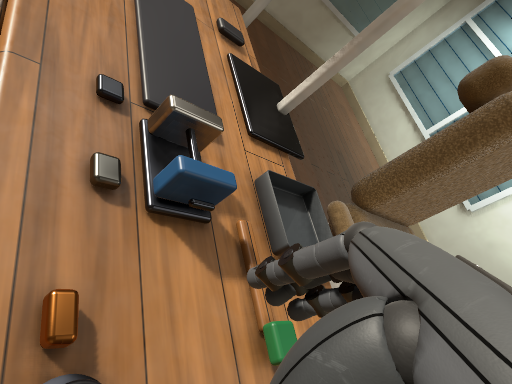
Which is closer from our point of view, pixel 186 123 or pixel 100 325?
pixel 100 325

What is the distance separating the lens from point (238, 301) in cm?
55.7

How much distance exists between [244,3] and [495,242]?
3.972 m

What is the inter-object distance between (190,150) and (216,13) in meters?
0.732

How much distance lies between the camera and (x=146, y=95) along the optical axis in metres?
0.627

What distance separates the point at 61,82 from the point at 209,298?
0.391 m

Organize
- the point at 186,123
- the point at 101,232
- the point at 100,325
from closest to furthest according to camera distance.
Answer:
the point at 100,325 < the point at 101,232 < the point at 186,123

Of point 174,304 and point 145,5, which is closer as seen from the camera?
point 174,304

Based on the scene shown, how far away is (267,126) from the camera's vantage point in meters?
0.909

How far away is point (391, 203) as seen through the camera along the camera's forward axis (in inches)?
56.89

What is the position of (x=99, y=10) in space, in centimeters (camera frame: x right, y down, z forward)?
(-30.4, -35.2, 68.0)

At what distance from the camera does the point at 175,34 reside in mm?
808

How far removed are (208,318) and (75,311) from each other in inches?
7.65

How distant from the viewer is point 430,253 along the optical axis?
0.086m

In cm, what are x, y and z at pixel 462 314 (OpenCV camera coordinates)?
(3.8, 2.3, 6.4)

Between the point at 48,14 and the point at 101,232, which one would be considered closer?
the point at 101,232

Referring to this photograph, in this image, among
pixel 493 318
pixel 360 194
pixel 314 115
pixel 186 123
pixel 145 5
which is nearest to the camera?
pixel 493 318

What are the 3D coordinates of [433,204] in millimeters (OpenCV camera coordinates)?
(792, 56, 1564)

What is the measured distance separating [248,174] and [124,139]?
0.939 feet

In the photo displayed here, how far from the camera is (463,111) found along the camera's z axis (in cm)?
436.3

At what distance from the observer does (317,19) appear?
4.653 meters

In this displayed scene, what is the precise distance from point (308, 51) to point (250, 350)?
16.643ft

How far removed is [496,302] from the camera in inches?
2.56
